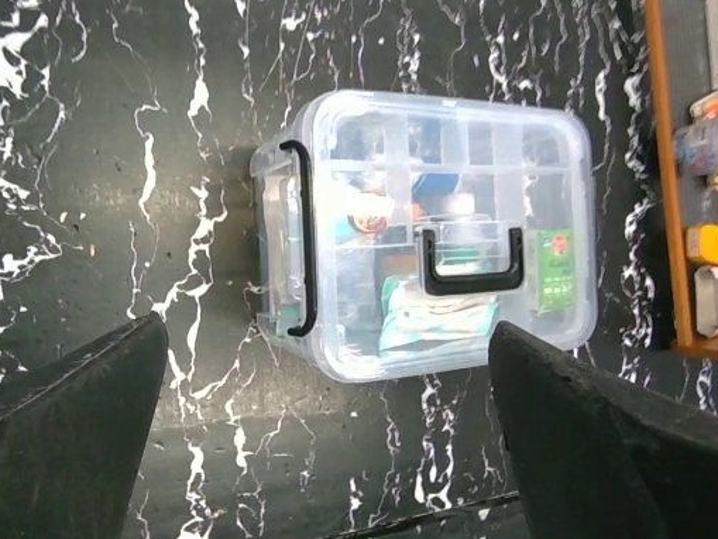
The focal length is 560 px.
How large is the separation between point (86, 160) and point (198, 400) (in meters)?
0.185

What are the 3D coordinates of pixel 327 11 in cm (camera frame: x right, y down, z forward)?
(-2.5, -21.1, 44.7)

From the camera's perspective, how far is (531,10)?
21.70 inches

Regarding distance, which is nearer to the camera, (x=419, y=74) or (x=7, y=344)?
(x=7, y=344)

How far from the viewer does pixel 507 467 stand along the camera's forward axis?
53.7 cm

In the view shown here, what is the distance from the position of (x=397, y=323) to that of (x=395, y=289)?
0.066ft

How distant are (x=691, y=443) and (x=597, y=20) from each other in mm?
636

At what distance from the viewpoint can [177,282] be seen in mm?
392

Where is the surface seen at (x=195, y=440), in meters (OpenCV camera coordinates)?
(-0.119, 0.125, 0.399)

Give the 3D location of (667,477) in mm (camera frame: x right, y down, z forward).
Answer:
(39, 26, 71)

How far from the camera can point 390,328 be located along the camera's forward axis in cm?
32.7

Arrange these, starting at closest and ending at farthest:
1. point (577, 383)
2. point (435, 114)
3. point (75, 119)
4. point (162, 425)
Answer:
point (577, 383)
point (435, 114)
point (75, 119)
point (162, 425)

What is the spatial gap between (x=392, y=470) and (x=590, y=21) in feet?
1.637

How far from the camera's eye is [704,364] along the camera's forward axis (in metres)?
0.681

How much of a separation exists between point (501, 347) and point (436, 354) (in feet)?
0.676

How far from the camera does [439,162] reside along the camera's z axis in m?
0.338

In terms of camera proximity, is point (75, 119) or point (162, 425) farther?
point (162, 425)

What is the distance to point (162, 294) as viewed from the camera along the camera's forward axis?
1.269 ft

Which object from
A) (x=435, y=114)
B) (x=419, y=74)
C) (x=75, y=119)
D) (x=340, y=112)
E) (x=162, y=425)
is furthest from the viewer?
(x=419, y=74)

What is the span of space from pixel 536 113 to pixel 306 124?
166mm

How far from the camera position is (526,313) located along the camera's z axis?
37.8cm

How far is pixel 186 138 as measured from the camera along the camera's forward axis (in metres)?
0.394

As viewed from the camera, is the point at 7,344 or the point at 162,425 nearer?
the point at 7,344
